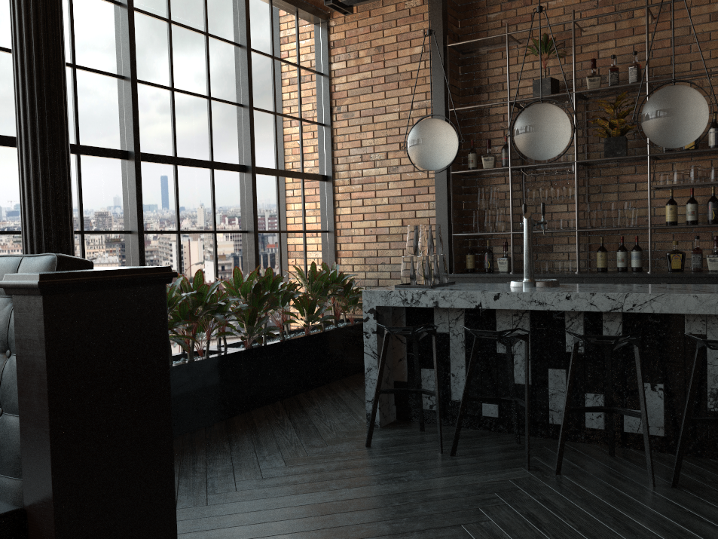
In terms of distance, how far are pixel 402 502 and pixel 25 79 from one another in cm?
245

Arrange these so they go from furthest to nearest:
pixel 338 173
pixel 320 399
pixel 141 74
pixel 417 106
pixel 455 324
pixel 338 173, pixel 417 106, pixel 320 399, pixel 141 74, pixel 455 324

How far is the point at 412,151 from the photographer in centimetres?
436

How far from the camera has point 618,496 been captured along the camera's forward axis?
3078 mm

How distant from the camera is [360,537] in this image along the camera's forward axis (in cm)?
274

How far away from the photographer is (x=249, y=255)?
575 cm

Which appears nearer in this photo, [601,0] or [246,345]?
[246,345]

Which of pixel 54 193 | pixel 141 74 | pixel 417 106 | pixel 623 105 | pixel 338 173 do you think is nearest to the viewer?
pixel 54 193

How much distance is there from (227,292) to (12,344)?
273 centimetres

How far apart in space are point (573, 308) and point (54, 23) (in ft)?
9.41

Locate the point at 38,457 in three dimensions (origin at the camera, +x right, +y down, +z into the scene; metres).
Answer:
(-0.88, 0.52, 1.85)

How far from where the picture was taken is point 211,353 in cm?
490

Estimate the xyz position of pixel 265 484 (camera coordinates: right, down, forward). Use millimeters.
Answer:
(-474, 1090, 3396)

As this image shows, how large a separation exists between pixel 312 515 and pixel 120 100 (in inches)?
125

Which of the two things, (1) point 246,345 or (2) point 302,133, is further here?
(2) point 302,133

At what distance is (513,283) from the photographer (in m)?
4.21

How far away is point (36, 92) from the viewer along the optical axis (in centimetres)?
272

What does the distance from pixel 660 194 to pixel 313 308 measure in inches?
120

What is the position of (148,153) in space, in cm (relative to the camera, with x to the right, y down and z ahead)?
(-152, -84, 484)

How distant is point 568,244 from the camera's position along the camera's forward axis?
5.97m

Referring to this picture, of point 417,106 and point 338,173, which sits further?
point 338,173

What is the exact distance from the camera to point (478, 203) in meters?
6.11

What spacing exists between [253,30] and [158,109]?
140 centimetres
